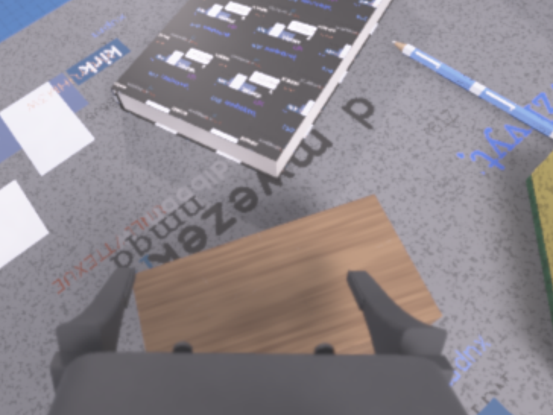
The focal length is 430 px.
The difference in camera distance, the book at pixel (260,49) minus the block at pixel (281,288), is 0.117 m.
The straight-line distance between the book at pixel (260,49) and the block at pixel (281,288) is 0.182 m.
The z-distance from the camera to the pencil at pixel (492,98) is 0.288 m.
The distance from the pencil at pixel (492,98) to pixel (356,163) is 0.095 m.
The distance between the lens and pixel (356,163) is 0.276 m.
